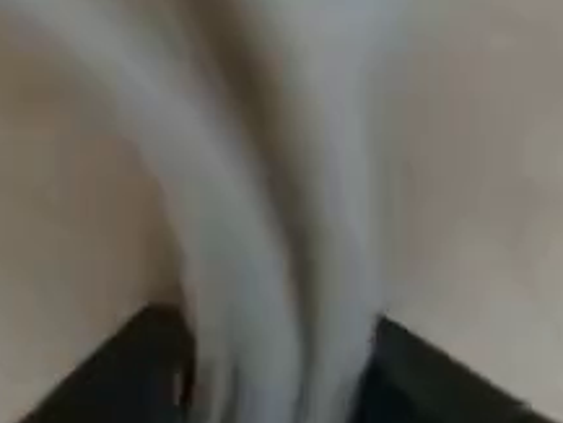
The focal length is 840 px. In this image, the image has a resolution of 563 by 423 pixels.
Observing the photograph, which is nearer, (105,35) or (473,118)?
(105,35)

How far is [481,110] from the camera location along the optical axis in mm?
107

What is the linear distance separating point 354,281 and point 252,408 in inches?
0.74

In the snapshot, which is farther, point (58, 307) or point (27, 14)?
point (58, 307)

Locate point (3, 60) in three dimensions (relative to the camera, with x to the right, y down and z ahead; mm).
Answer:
(-31, -17, 88)

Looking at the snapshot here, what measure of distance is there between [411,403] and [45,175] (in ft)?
0.157

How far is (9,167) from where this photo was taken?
95 millimetres

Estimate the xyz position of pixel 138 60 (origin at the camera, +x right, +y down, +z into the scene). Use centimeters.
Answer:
(-1.5, -1.6, 8.5)

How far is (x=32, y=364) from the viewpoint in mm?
108

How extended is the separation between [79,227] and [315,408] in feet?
0.115

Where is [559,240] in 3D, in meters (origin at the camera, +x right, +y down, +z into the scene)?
(0.036, 0.004, 0.116)

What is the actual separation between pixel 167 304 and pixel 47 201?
0.019 meters

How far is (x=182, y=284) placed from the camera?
3.88 inches

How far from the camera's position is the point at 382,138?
0.105 metres

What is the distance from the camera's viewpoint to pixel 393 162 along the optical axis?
107mm

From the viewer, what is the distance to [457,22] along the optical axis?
10.2cm

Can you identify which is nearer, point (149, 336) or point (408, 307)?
point (149, 336)

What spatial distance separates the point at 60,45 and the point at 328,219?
0.115 feet

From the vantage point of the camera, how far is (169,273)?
0.101 m

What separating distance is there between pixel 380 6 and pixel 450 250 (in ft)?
0.118

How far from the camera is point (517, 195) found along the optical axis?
11.3cm
